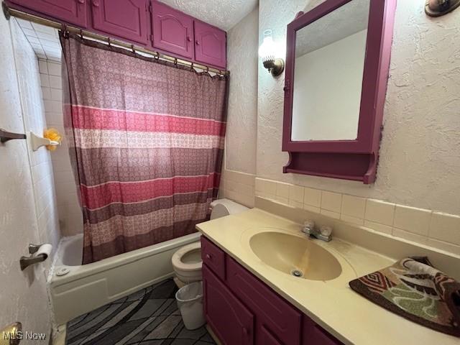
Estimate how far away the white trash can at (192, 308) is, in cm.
127.7
